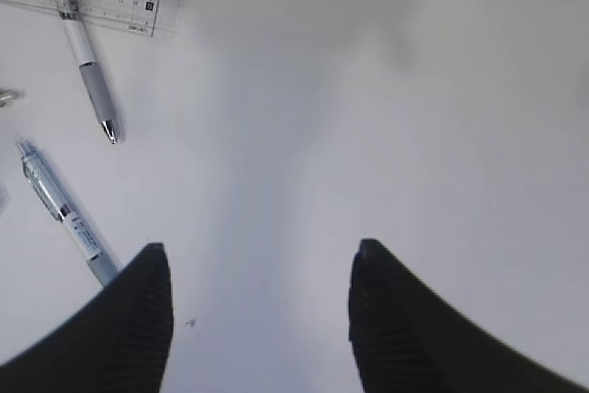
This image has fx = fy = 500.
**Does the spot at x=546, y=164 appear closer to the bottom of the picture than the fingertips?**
No.

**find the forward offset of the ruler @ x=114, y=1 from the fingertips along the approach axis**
Approximately 238 mm.

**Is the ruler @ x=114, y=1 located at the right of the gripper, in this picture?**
No.

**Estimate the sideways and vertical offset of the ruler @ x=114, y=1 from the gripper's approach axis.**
Left: 87 mm, up: 25 mm.

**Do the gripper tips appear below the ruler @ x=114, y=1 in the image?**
Yes.

